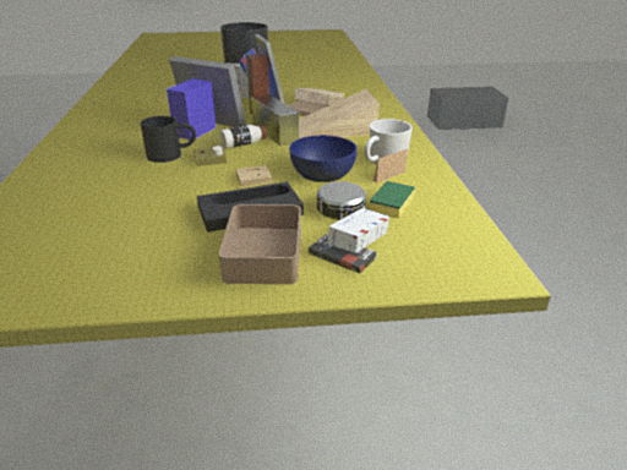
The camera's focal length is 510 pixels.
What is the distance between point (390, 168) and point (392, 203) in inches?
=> Roughly 5.9 inches
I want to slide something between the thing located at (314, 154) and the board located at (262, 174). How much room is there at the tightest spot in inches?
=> Roughly 1.9 inches
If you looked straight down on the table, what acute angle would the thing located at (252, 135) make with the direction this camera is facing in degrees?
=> Roughly 61 deg
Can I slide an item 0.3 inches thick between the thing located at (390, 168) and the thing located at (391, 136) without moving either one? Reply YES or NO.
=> YES
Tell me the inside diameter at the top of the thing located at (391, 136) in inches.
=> Roughly 3.2 inches
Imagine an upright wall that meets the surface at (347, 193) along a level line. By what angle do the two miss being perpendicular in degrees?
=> Roughly 0 deg
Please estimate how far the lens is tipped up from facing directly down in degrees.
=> Roughly 58 deg
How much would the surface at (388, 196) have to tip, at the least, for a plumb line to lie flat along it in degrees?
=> Roughly 90 deg
